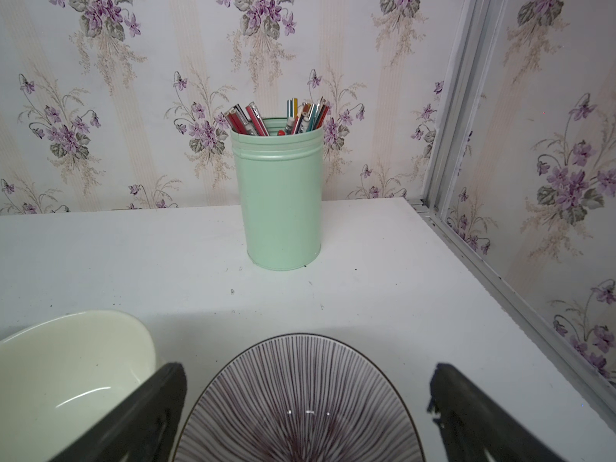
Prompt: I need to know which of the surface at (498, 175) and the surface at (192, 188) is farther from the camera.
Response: surface at (192, 188)

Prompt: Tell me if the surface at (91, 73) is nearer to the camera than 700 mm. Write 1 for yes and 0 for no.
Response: 1

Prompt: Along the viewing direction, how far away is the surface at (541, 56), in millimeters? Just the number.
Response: 326

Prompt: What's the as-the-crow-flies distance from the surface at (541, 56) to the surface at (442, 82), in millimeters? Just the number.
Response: 141

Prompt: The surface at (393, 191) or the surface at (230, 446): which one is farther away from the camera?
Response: surface at (393, 191)

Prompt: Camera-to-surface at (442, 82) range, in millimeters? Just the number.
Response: 449

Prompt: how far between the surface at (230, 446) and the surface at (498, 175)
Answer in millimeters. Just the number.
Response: 463

